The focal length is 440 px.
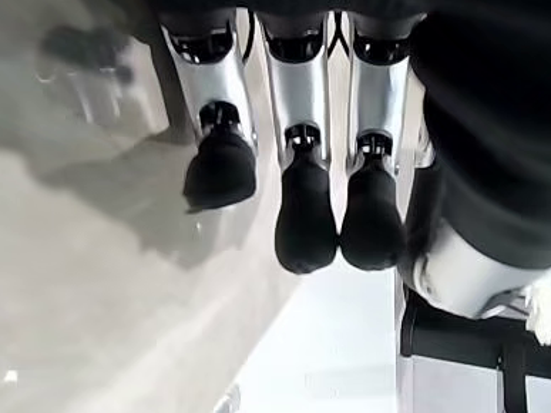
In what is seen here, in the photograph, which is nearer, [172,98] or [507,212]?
[507,212]

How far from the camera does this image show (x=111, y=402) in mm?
121

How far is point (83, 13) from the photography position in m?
0.10

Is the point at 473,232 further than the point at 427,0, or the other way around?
the point at 473,232

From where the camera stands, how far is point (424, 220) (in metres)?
0.11

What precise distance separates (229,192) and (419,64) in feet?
0.18

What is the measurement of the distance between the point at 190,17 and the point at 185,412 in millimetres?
119

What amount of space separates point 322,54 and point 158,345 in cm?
9.5

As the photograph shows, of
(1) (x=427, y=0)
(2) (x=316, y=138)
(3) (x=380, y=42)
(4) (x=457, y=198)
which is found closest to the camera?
(1) (x=427, y=0)

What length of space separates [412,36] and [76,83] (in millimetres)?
69

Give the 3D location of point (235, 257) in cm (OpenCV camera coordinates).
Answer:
(-1.4, 1.8, 16.6)

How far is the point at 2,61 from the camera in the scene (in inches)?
3.44

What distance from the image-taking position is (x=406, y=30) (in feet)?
0.33

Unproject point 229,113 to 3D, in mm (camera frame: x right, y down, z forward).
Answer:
(-12, -25, 122)

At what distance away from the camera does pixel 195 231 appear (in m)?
0.14

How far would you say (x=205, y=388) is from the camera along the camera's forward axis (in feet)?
0.52

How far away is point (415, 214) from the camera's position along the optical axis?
114 mm

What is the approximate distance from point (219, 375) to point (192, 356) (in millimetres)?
22

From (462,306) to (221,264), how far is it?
82 mm

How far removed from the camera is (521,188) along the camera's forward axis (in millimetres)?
69

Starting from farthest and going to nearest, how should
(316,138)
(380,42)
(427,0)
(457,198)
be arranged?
1. (316,138)
2. (380,42)
3. (457,198)
4. (427,0)

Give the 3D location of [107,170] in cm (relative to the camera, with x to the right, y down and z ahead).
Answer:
(-3.8, -0.8, 11.1)

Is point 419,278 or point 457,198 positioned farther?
point 419,278
